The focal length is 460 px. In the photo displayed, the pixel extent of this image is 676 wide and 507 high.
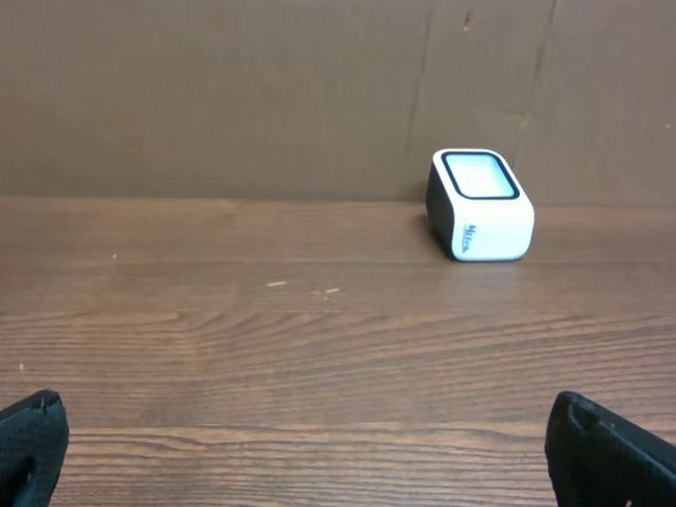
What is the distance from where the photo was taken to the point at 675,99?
2.050 ft

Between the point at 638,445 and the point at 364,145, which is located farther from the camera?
the point at 364,145

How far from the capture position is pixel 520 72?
587 mm

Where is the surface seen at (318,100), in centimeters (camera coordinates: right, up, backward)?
(-2.5, 19.3, -57.9)

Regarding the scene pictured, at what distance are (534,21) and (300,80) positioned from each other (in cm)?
28.5

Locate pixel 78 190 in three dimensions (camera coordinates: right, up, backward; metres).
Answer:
(-0.361, 0.087, -0.605)

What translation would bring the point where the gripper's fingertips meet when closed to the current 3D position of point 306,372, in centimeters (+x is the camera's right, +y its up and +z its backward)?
(-1.6, -5.6, -25.0)

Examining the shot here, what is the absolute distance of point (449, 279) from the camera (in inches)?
18.83

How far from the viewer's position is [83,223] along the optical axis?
0.523 m

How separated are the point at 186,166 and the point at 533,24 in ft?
1.523

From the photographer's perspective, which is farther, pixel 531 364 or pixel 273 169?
pixel 273 169

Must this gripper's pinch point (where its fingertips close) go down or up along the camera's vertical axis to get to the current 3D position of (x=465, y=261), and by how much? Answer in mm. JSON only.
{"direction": "up", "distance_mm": 26}

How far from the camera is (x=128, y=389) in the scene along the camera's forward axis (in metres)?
0.312

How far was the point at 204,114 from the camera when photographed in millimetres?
573

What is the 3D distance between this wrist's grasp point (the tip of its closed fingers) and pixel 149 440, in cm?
23.1

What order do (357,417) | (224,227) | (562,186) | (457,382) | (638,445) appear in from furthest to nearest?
(562,186), (224,227), (457,382), (357,417), (638,445)

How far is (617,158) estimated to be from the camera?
2.156 ft

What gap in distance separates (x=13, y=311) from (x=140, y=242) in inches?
5.84

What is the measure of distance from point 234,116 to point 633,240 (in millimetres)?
523

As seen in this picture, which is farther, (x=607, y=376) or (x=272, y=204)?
(x=272, y=204)

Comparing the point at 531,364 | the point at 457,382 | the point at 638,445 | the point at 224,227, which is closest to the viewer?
the point at 638,445

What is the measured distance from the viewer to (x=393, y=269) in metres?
0.487

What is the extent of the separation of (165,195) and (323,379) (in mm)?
401

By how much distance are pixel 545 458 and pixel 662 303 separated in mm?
470

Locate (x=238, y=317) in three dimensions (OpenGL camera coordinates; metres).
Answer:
(-0.088, -0.056, -0.395)

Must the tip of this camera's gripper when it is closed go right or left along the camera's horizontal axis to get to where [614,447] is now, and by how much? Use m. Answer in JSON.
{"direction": "right", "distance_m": 0.052}

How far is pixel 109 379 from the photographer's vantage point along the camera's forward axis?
0.318m
